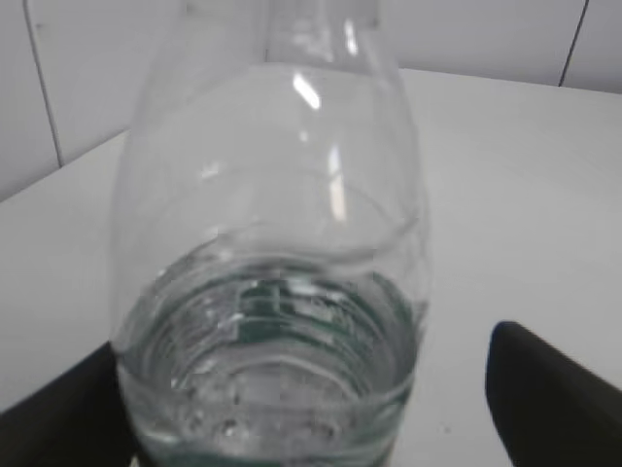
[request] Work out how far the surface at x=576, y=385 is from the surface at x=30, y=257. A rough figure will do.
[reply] 26 cm
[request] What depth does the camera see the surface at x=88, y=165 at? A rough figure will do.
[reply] 35 cm
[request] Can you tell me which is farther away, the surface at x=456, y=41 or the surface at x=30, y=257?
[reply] The surface at x=456, y=41
